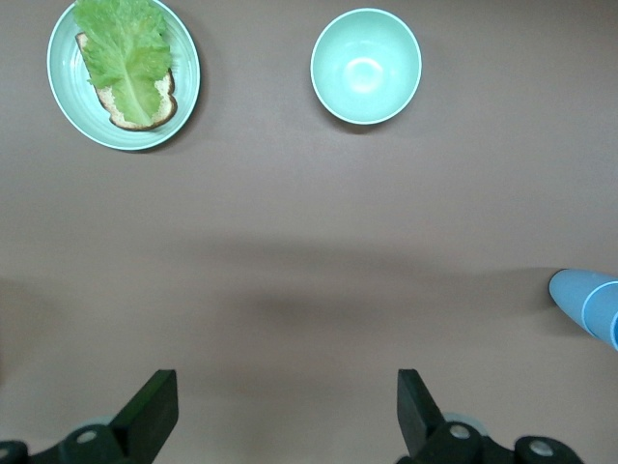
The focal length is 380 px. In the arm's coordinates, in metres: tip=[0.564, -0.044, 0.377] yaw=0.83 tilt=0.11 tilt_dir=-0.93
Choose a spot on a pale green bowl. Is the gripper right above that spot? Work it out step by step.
Pale green bowl: pixel (365, 58)
Where the gripper would land: (310, 226)
Gap right in the picture ≈ 0.077 m
Gap up in the picture ≈ 0.224 m
Picture right, in the arm's axes = (cos(yaw), sin(yaw)) = (cos(0.83), sin(0.83)) = (0.675, 0.738)
Picture up, in the arm's axes = (-sin(yaw), cos(yaw)) = (-0.738, 0.675)
Move = gap right × picture right + gap up × picture up = 0.077 × (0.675, 0.738) + 0.224 × (-0.738, 0.675) = (-0.113, 0.208) m
Target = tip + move = (0.564, -0.044) + (-0.113, 0.208) = (0.451, 0.164) m
Distance to move = √((-0.113)² + 0.208²) = 0.237 m
Lined up (within 0.02 m)? 0.237 ≥ 0.02, so no
